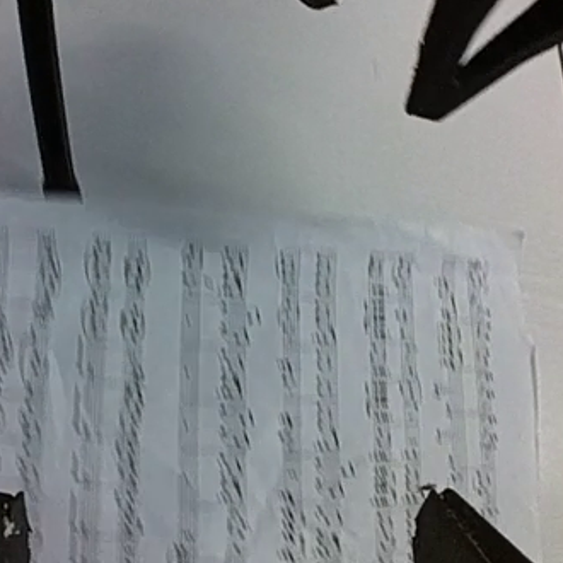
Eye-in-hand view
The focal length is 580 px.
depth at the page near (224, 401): 0.24 m.
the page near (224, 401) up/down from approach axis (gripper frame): Down: 0.08 m.
